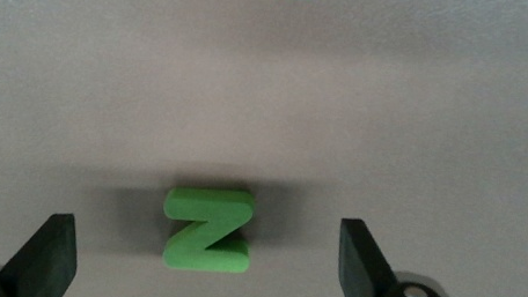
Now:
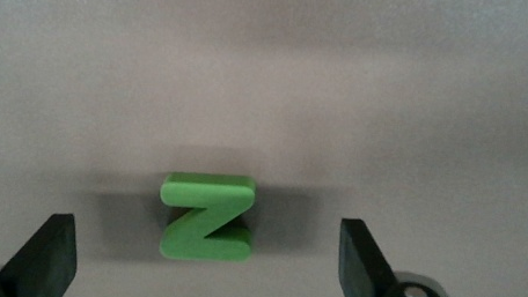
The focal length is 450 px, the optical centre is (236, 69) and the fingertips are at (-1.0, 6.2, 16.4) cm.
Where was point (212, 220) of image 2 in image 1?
[212, 232]
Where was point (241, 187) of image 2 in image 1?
[240, 203]
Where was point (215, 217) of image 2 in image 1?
[215, 229]
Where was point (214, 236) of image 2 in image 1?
[214, 248]
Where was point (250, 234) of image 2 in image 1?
[248, 244]
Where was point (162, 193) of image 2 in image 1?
[165, 207]
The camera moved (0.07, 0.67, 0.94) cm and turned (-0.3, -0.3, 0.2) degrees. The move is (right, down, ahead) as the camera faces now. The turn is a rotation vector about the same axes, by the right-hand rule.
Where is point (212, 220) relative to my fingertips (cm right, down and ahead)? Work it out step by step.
Match in image 1: (212, 232)
Lens distortion: small
Corrected for the turn = (212, 232) rotated by (0.3, 0.3, -0.2) degrees = (215, 229)
Disparity in y = 229 - 220 = 9 px, too small to triangulate
Estimated depth ≈ 15.2 cm
Right of the camera = (x - centre x) · depth / focal length = (212 - 236) · 15.2 / 450 = -0.8 cm
Down from the camera = (y - centre y) · depth / focal length = (220 - 69) · 15.2 / 450 = 5.1 cm
From the fingertips = (right, down, depth) - fingertips = (-0.8, 5.1, 15.2) - (-1.0, 6.2, 16.4) = (0.2, -1.1, -1.2) cm
If I closed now, would that point be between the fingertips? maybe
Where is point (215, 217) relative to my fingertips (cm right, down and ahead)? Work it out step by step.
Match in image 1: (215, 229)
Lens distortion: small
Corrected for the turn = (215, 229) rotated by (0.3, 0.3, -0.2) degrees = (218, 226)
Disparity in y = 226 - 217 = 9 px, too small to triangulate
Estimated depth ≈ 15.2 cm
Right of the camera = (x - centre x) · depth / focal length = (215 - 236) · 15.2 / 450 = -0.7 cm
Down from the camera = (y - centre y) · depth / focal length = (217 - 69) · 15.2 / 450 = 5.0 cm
From the fingertips = (right, down, depth) - fingertips = (-0.7, 5.0, 15.2) - (-1.0, 6.2, 16.4) = (0.3, -1.2, -1.2) cm
If I closed now, would that point be between the fingertips? maybe
